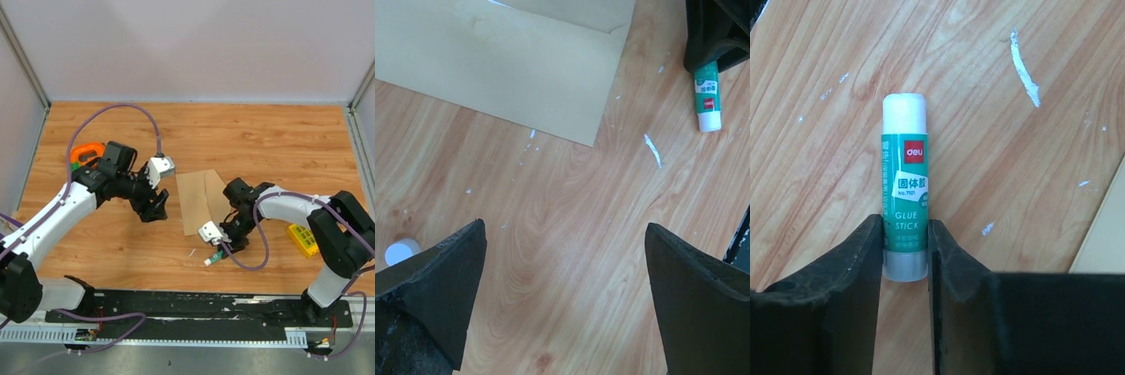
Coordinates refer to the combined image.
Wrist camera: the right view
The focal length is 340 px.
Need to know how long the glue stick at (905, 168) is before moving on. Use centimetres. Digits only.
7.5

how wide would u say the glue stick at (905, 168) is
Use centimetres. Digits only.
1.8

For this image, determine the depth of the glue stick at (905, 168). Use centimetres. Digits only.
13.0

